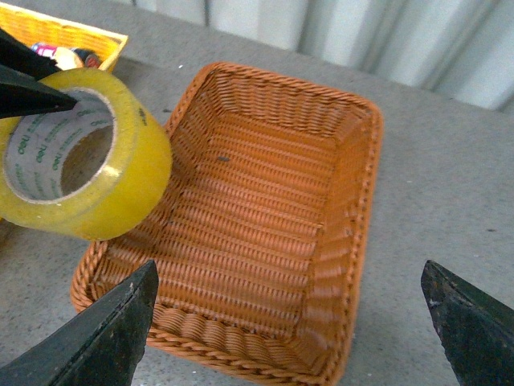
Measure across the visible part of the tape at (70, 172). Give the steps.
Actual span ≈ 11.3 cm
Edges: (85, 68), (85, 238)
Apparent span = 238 - 68 = 170 px
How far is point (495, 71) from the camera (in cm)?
48.5
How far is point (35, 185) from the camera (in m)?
0.22
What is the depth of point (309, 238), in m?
0.36
